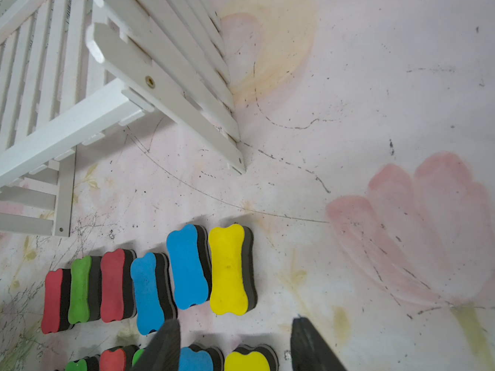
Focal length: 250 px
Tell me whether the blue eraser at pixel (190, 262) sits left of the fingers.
yes
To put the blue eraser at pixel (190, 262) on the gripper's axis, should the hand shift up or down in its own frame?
down
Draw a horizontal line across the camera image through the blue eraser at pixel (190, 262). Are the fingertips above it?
no
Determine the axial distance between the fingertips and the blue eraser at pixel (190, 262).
about 124 millimetres
